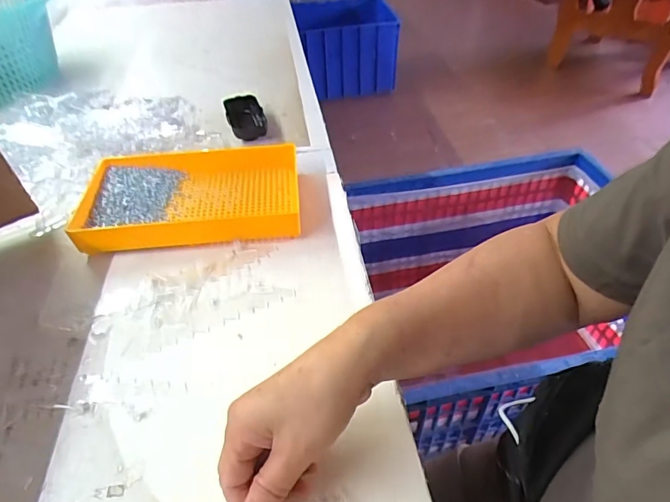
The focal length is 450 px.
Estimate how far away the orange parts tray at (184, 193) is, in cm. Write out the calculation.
Edge pixels: (68, 221), (299, 200)
Actual size ≈ 27.5 cm
Apparent size = √((299 − 68)² + (221 − 200)²) = 232 px
Distance from the camera = focal length × actual size ÷ apparent size = 450 × 27.5 ÷ 232 = 53.3 cm
